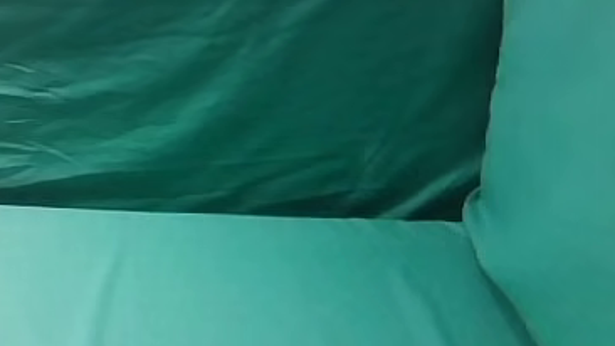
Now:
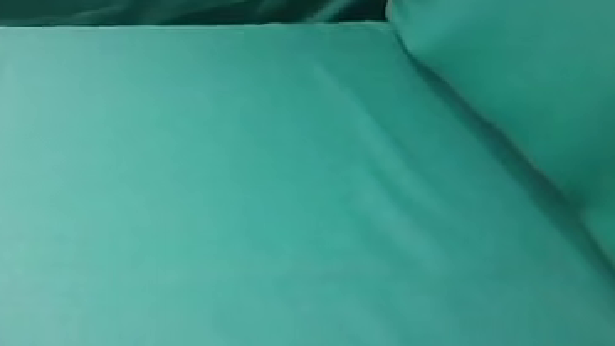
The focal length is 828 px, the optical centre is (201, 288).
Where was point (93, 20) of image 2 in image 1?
[199, 203]
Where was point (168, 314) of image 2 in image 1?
out of view
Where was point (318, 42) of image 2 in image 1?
[398, 245]
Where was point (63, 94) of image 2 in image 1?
[172, 293]
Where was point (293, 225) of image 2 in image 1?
out of view
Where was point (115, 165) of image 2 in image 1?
out of view
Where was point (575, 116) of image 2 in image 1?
out of view
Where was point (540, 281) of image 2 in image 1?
out of view
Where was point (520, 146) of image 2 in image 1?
out of view
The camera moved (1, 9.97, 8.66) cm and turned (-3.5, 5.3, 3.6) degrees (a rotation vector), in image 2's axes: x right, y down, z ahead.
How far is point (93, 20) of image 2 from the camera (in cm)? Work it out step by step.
Same point in image 1: (199, 203)
Lens distortion: small
With the camera's turn undone = (199, 203) rotated by (3.5, -5.3, -3.6) degrees = (115, 154)
Disparity in y = 154 - 20 = 134 px
Pixels from centre = 154 - 288 = -134 px
Depth = (focal length * move down - pixels from centre * move ahead) / disparity = (828 * 9.97 - (-134) * 8.66) / 134 = (8255.16 - (-1160.44)) / 134 = 9415.6 / 134 = 70.3 cm
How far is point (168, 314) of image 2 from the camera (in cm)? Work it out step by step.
Same point in image 1: out of view, so can't triangulate
Depth by eye ~ 37.6 cm
